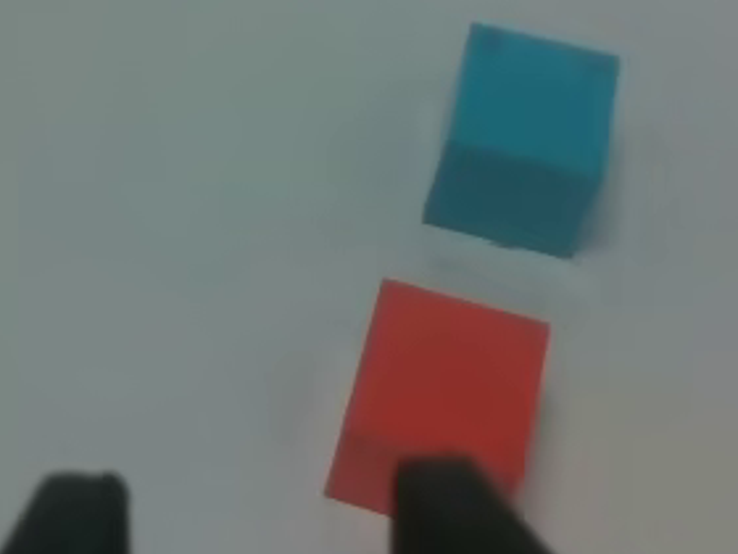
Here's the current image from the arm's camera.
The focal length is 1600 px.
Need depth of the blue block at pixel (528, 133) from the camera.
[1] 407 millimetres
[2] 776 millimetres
[1]
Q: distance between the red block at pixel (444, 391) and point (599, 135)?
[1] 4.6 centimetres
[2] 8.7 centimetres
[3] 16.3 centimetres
[2]
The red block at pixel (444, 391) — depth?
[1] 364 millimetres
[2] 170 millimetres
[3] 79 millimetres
[1]
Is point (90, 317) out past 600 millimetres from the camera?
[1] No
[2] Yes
[1]
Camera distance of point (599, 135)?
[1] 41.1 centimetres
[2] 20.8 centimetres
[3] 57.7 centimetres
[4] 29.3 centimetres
[1]
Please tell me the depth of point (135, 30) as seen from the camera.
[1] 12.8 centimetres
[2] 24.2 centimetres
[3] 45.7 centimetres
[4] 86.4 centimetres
[3]
